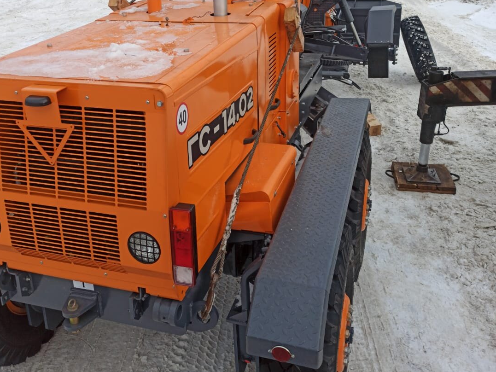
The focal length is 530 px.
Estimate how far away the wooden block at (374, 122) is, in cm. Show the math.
Edge pixels: (369, 112), (375, 136)
Real size ≈ 32.3 cm
Size in the image = √((375 - 369)² + (136 - 112)²) = 25 px
Distance = focal length · real size / size in the image = 530 · 32.3 / 25 = 684.8 cm
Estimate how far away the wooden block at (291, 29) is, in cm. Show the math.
Edge pixels: (289, 6), (298, 52)
Real size ≈ 35.2 cm
Size in the image = √((298 - 289)² + (52 - 6)²) = 47 px
Distance = focal length · real size / size in the image = 530 · 35.2 / 47 = 396.9 cm
